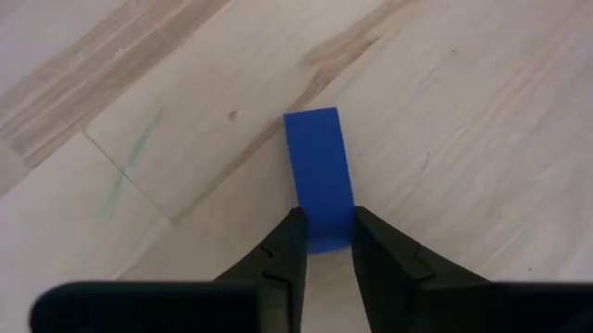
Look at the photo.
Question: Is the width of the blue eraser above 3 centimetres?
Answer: No.

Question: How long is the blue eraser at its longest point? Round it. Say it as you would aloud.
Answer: Four centimetres.

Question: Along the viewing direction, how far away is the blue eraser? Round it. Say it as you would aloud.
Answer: Nine centimetres.

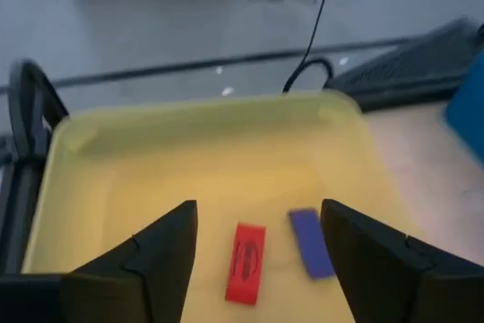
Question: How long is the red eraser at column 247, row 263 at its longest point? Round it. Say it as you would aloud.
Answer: Five centimetres.

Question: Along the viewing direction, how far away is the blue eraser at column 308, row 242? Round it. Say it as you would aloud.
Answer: Twenty centimetres.

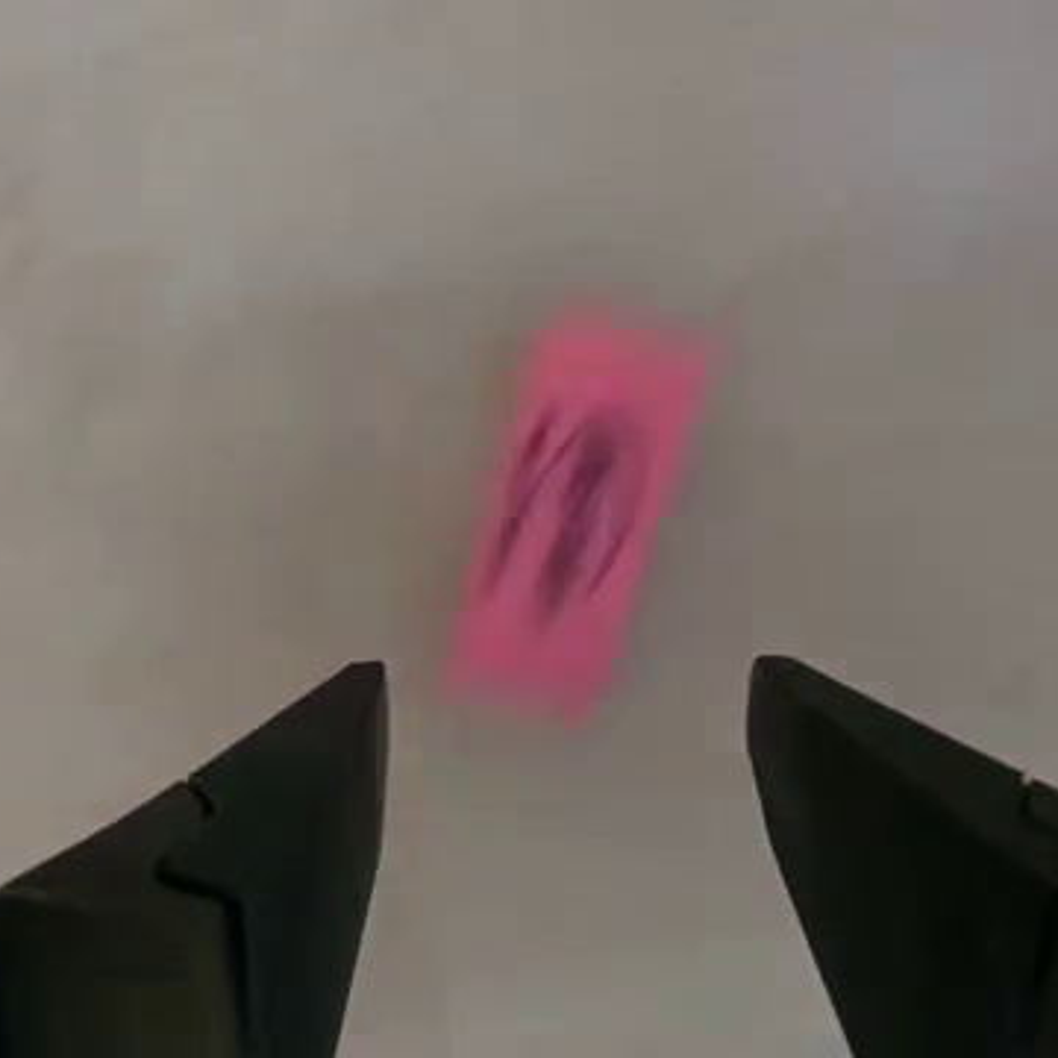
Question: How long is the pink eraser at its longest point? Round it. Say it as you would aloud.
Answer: Five centimetres.

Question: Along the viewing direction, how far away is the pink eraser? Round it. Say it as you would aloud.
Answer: Thirteen centimetres.

